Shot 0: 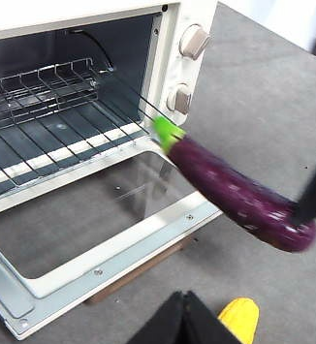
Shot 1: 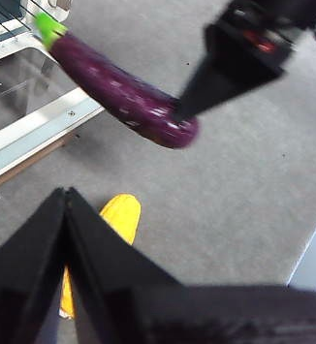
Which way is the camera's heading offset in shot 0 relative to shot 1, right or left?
left

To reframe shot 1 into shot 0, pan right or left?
left

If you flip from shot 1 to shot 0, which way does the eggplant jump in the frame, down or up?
down

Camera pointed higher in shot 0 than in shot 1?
yes

